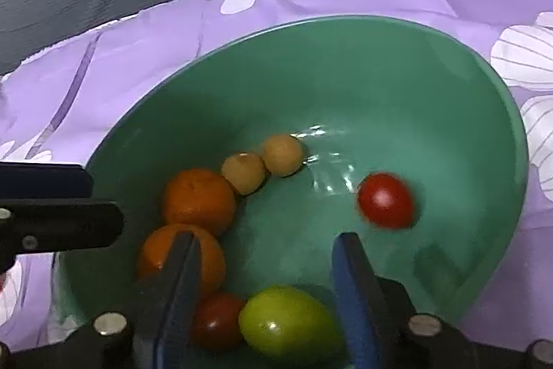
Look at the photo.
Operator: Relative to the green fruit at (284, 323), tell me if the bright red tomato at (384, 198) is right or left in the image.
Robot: right
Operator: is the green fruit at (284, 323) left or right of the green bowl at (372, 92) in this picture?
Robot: left
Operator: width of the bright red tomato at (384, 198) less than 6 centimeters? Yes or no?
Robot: yes
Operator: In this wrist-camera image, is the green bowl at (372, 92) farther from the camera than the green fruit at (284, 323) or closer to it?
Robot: farther
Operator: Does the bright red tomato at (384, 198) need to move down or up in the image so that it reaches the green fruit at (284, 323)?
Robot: down
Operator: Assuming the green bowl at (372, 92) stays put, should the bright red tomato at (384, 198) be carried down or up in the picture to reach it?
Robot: up
